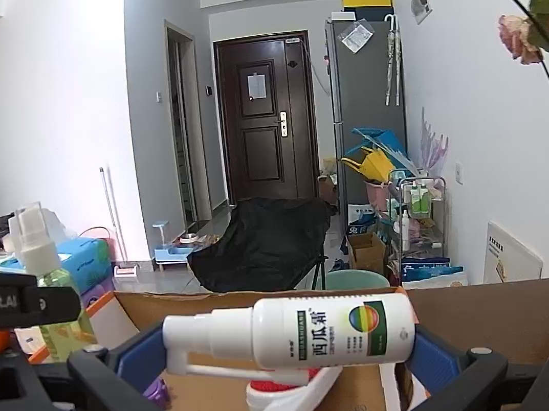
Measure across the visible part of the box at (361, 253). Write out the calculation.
Actual span ≈ 20.6 cm
Edges: (349, 253), (384, 253)
Span in pixels = 384 - 349 = 35 px
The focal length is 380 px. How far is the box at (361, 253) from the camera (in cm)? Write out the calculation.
Depth = focal length × actual span / span in pixels = 380 × 20.6 / 35 = 223.7 cm
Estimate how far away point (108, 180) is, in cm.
252.5
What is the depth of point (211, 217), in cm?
396.0
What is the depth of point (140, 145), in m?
2.64
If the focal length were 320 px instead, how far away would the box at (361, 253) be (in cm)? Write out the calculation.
Depth = focal length × actual span / span in pixels = 320 × 20.6 / 35 = 188.3 cm
